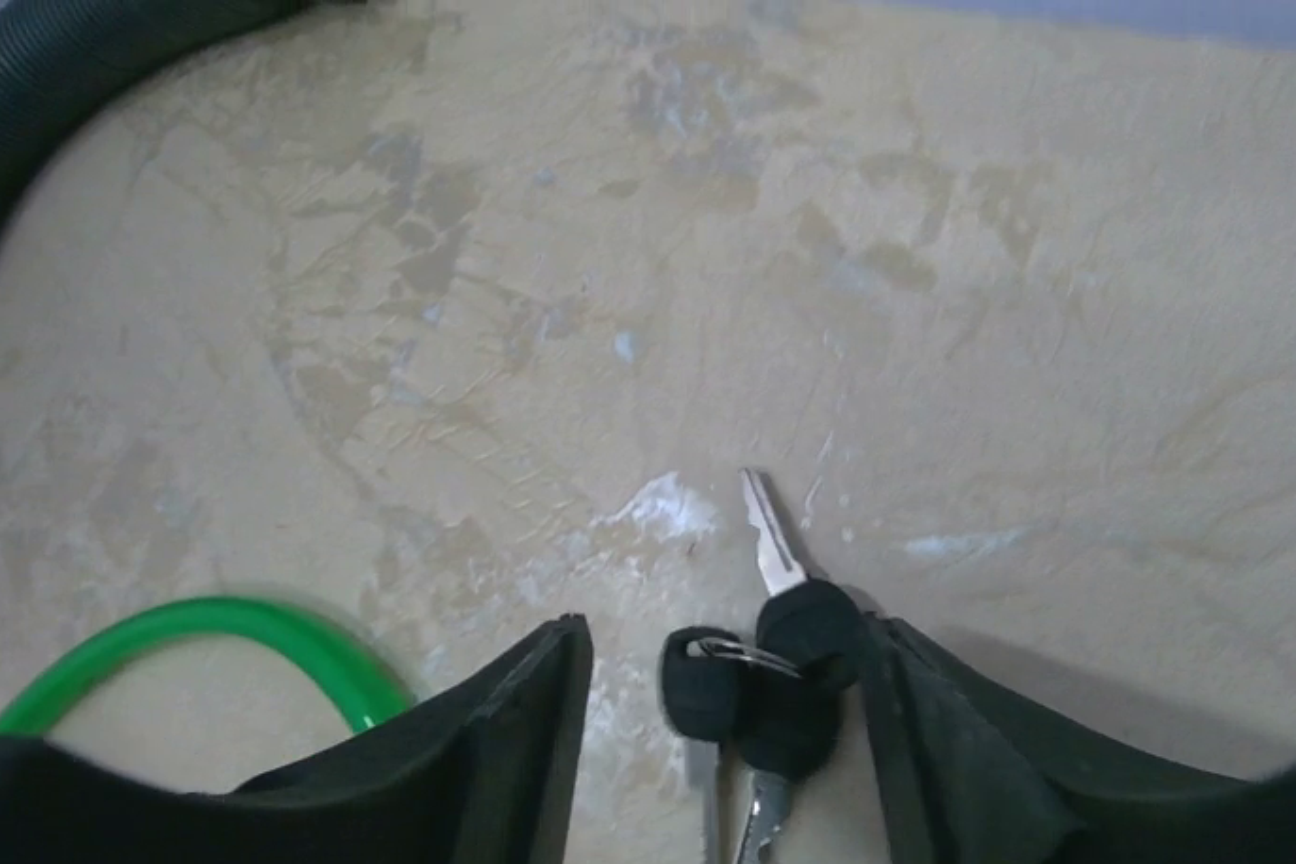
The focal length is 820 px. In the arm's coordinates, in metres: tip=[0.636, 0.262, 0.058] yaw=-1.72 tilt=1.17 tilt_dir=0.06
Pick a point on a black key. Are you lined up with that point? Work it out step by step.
Black key: pixel (808, 623)
Spot straight below the gripper: (780, 622)
Offset right in the image ≈ 0.006 m
Offset up in the image ≈ 0.000 m
Image right, in the arm's axes = (cos(yaw), sin(yaw)) = (cos(-1.72), sin(-1.72)) = (-0.149, -0.989)
Image up, in the arm's axes = (-sin(yaw), cos(yaw)) = (0.989, -0.149)
Move = offset right × image right + offset up × image up = 0.006 × (-0.149, -0.989) + 0.000 × (0.989, -0.149) = (-0.001, -0.006) m
Target = tip + move = (0.636, 0.262) + (-0.001, -0.006) = (0.635, 0.256) m
Distance to move = √((-0.001)² + (-0.006)²) = 0.006 m
Lined up (within 0.02 m)? 0.006 < 0.02, so yes
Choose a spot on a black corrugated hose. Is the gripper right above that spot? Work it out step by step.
Black corrugated hose: pixel (59, 51)
Spot straight below the gripper: (780, 622)
Offset right in the image ≈ -0.332 m
Offset up in the image ≈ 0.265 m
Image right, in the arm's axes = (cos(yaw), sin(yaw)) = (cos(-1.72), sin(-1.72)) = (-0.149, -0.989)
Image up, in the arm's axes = (-sin(yaw), cos(yaw)) = (0.989, -0.149)
Move = offset right × image right + offset up × image up = -0.332 × (-0.149, -0.989) + 0.265 × (0.989, -0.149) = (0.312, 0.289) m
Target = tip + move = (0.636, 0.262) + (0.312, 0.289) = (0.948, 0.551) m
Distance to move = √(0.312² + 0.289²) = 0.425 m
Lined up (within 0.02 m)? 0.425 ≥ 0.02, so no
